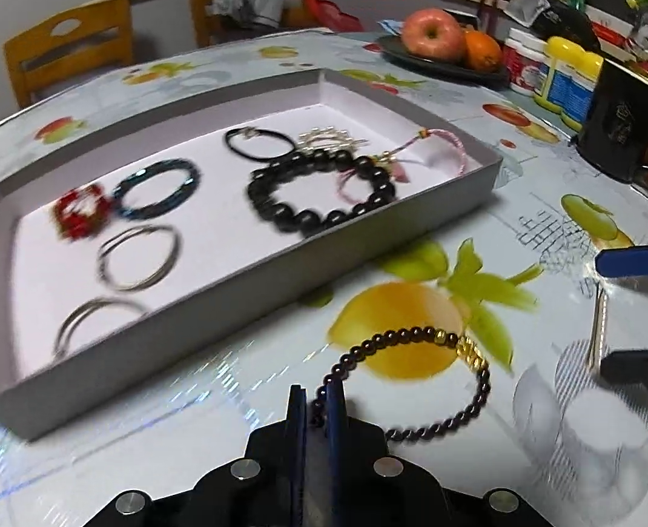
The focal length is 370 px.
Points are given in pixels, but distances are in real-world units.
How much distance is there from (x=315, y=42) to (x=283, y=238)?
51.8 cm

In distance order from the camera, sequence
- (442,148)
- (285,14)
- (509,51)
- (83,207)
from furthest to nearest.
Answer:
(285,14), (509,51), (442,148), (83,207)

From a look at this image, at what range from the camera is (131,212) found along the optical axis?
20.6 cm

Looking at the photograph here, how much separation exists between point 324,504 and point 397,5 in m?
1.403

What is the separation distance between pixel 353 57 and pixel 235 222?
0.419 metres

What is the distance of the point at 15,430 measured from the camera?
99 mm

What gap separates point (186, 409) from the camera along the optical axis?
128 millimetres

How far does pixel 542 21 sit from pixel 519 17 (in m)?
0.048

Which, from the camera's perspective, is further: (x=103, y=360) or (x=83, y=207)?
(x=83, y=207)

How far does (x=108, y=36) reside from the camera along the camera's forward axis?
2.854ft

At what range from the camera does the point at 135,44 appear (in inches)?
39.83

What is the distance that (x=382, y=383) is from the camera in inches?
5.53

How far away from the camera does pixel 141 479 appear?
106 mm

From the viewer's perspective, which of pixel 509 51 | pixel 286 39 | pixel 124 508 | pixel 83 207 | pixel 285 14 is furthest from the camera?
pixel 285 14

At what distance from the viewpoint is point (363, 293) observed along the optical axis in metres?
0.174

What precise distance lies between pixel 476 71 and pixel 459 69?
2.8 cm

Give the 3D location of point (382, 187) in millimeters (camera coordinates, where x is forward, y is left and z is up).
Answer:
(216, -34, 45)

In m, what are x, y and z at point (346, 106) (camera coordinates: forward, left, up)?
(0.308, -0.019, 0.138)

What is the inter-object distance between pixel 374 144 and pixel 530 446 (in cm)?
23.0

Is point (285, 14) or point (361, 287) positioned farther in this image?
point (285, 14)

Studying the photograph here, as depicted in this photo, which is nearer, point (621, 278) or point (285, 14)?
point (621, 278)

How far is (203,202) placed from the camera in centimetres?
21.7

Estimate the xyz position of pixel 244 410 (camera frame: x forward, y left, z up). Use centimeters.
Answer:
(13.0, 3.0, -5.5)
